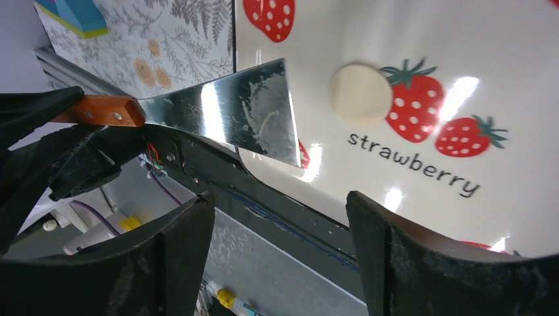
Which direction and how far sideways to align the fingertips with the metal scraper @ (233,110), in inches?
left: 1.2 inches

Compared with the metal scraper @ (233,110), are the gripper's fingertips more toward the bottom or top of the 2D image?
bottom

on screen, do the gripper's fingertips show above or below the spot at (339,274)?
above

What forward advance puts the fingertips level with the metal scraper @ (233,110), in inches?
2.2 inches

